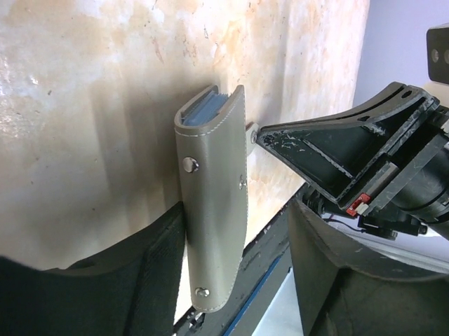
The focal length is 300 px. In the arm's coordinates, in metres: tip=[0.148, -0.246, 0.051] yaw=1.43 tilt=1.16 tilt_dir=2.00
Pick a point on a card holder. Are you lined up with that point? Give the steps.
Card holder: pixel (210, 258)
Where the gripper would land if lowered vertically: (227, 204)
Offset right in the image: about -0.017 m
Offset up in the image: about -0.021 m
Image right, in the arm's axes = (cos(yaw), sin(yaw)) = (cos(1.43), sin(1.43)) = (0.140, 0.990)
Image up, in the arm's axes = (-sin(yaw), cos(yaw)) = (-0.990, 0.140)
Move = offset right * image right + offset up * image up = -0.017 * (0.140, 0.990) + (-0.021) * (-0.990, 0.140) = (0.018, -0.020) m
Target = tip + move = (0.148, -0.246) + (0.018, -0.020) = (0.166, -0.266) m
Length of the move = sqrt(0.018^2 + (-0.020)^2) = 0.027 m
Lined up (within 0.02 m)? 0.027 >= 0.02, so no
